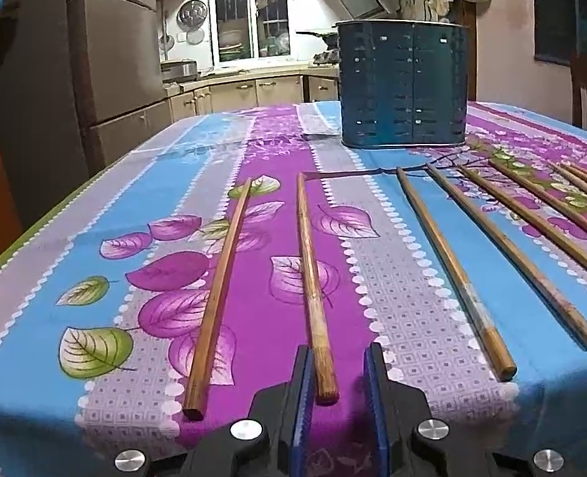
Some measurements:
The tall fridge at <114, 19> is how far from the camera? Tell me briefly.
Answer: 0.843 meters or so.
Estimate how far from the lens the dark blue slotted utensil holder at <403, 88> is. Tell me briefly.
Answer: 0.372 meters from the camera.
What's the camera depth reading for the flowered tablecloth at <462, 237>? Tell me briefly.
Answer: Looks like 0.208 meters.
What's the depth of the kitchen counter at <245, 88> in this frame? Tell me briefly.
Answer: 3.019 meters or so.
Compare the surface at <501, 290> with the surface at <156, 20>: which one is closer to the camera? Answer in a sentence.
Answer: That would be the surface at <501, 290>.
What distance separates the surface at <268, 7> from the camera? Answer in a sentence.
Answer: The depth is 3.212 meters.
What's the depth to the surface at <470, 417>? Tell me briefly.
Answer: 0.108 meters from the camera.
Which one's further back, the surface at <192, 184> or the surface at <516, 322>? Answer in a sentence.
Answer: The surface at <192, 184> is further.
